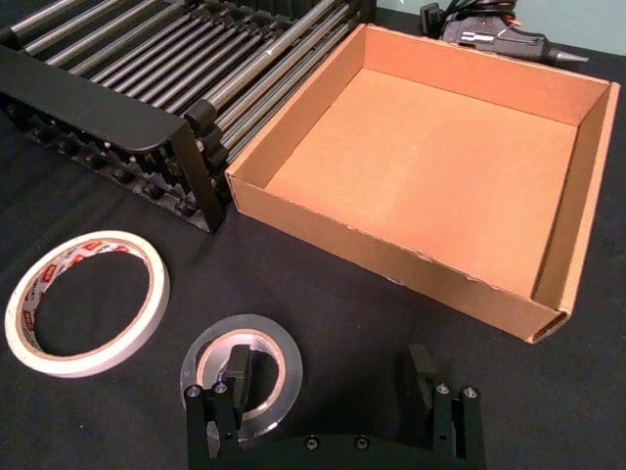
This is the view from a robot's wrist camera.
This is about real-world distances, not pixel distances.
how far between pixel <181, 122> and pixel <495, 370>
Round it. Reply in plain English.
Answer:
I get 21 cm.
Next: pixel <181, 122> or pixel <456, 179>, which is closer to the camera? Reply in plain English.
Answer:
Pixel <181, 122>, I think.
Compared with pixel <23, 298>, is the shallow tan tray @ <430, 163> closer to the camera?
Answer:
No.
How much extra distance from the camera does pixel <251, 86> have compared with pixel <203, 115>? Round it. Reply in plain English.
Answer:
4 cm behind.
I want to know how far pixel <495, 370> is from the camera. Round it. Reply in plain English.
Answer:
I'd say 20 cm.
